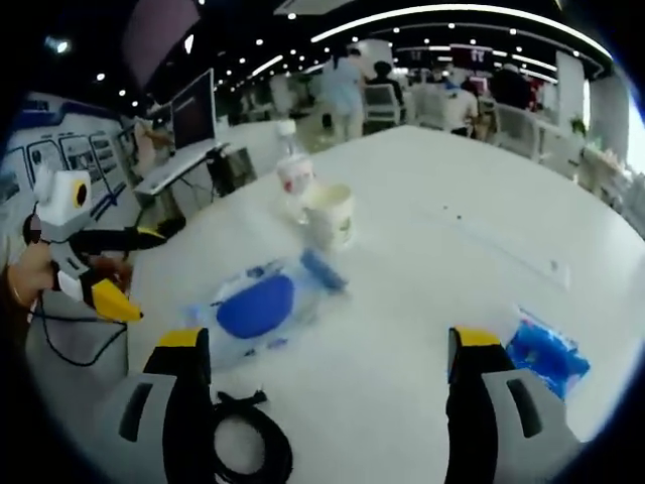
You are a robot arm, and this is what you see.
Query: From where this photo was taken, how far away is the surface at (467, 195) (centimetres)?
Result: Close to 35.8 cm.
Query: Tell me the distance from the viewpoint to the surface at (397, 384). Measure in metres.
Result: It's 0.154 m away.
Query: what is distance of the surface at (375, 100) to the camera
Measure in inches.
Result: About 85.2 in.
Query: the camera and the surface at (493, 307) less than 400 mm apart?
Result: Yes.
